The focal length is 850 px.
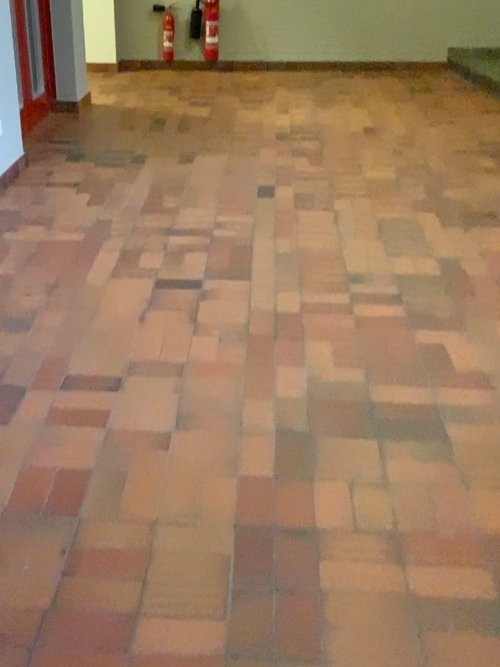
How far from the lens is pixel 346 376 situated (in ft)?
9.50

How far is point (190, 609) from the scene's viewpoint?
1964mm

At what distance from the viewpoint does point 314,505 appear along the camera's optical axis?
229 cm

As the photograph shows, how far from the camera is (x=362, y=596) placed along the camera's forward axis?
201 centimetres

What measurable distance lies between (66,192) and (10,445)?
7.81 feet

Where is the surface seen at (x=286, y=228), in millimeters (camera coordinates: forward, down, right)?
(4150, -513, 181)

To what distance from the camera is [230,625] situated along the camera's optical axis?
1926 millimetres

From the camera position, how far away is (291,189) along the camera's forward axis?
471 centimetres

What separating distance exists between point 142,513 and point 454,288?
6.05 feet

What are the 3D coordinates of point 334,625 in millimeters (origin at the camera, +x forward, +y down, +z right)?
(1935, 633, 183)

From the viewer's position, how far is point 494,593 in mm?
2040

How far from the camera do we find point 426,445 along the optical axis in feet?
8.37

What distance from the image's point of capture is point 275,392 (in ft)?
9.17

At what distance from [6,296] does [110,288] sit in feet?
1.38

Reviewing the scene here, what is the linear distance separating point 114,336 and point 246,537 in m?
1.17

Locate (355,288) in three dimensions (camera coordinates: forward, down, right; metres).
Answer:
(3.53, -0.19, 0.43)
